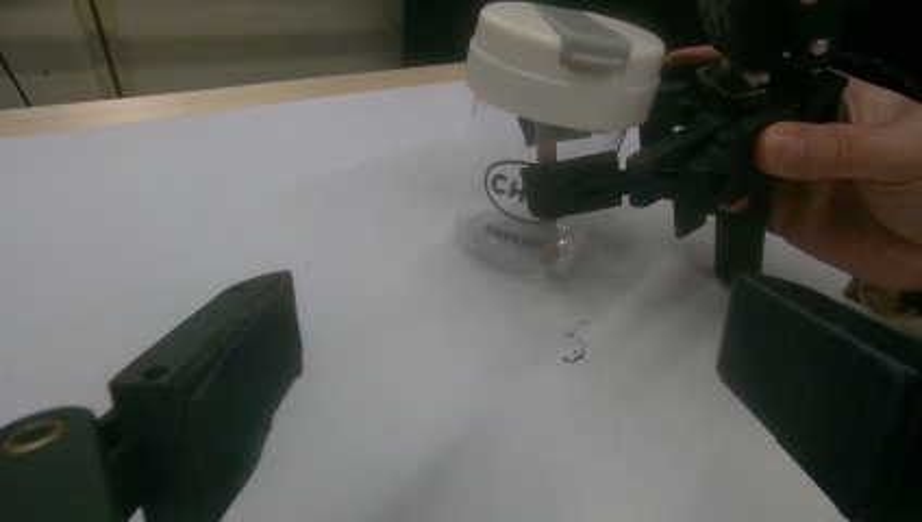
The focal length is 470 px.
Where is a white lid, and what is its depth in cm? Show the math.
Location: (564, 64)
Endpoints: (471, 51), (657, 84)
Size in the image = √((657 − 471)² + (84 − 51)²) = 189 px
Real size ≈ 7.5 cm
Depth = focal length × real size / size in the image = 470 × 7.5 / 189 = 18.7 cm
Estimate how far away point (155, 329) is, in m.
0.18
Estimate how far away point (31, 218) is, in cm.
22.6
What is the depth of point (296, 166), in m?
0.30
